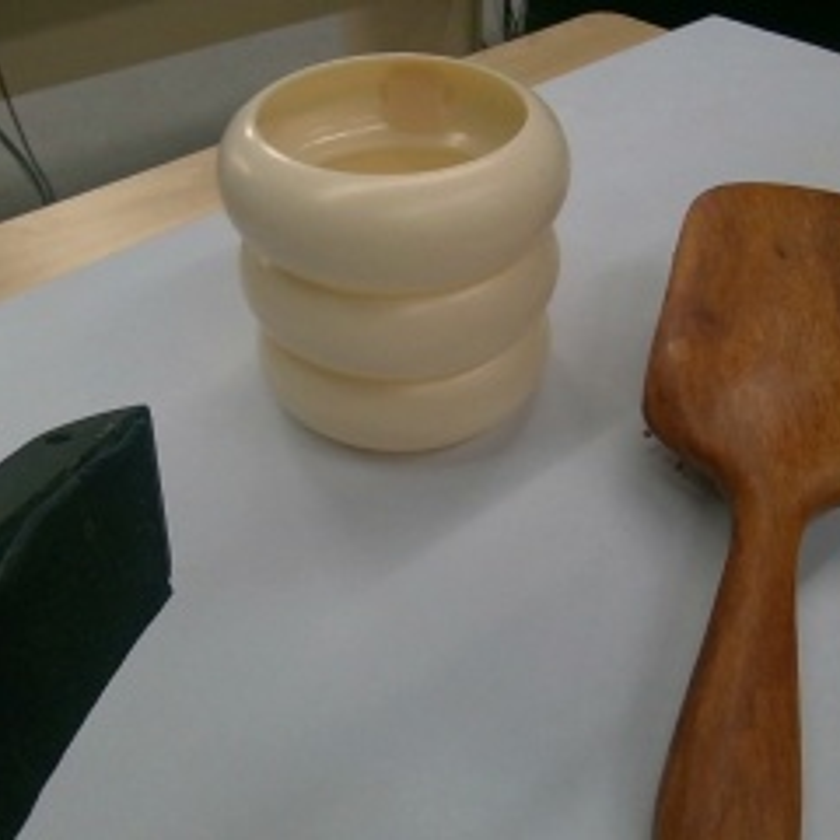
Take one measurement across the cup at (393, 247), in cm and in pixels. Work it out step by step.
Real size ≈ 13.1 cm
Edge pixels: (393, 54), (393, 453)
Size in pixels = 453 - 54 = 399 px
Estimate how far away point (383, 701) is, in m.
0.20
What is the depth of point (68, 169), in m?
1.70
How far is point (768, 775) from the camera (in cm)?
17.1
